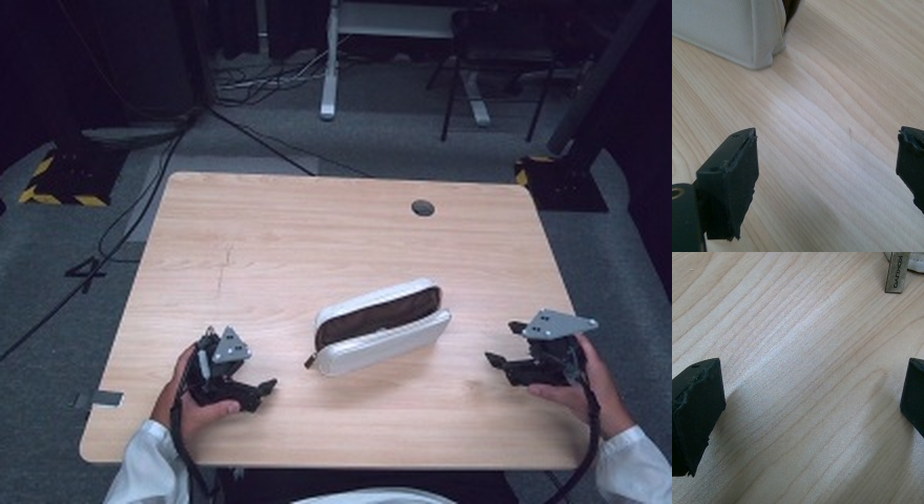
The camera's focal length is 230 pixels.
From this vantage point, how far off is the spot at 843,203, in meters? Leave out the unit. 0.140
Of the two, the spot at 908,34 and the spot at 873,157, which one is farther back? spot at 908,34
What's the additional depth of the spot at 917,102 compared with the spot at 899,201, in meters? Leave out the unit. 0.040
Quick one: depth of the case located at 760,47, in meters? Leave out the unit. 0.159
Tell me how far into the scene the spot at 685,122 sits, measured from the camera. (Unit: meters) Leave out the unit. 0.151
